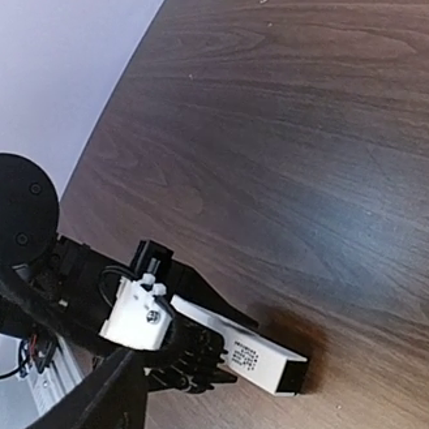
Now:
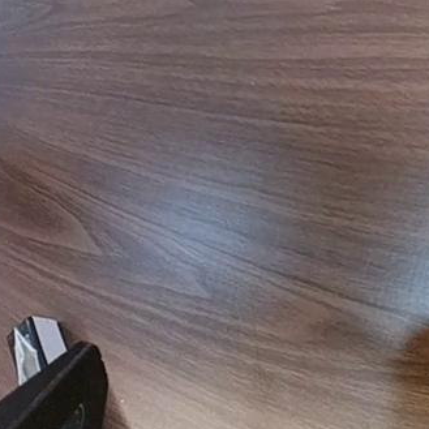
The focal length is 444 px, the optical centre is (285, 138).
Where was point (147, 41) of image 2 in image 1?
[373, 83]
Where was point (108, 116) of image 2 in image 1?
[339, 154]
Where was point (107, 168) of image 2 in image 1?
[340, 203]
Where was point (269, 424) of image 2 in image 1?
out of view
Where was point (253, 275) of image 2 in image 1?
out of view
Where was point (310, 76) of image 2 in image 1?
out of view
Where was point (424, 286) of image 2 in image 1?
out of view
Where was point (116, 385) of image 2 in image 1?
[335, 393]
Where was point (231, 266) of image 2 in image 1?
out of view
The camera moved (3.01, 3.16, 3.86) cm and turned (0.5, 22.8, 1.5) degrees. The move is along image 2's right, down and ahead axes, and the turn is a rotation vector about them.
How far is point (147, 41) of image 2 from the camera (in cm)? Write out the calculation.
Match in image 1: (373, 83)
Lens distortion: too large to triangulate
Estimated depth ≈ 31.5 cm
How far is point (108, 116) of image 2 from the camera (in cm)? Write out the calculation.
Match in image 1: (339, 154)
Lens distortion: too large to triangulate
Estimated depth ≈ 29.6 cm
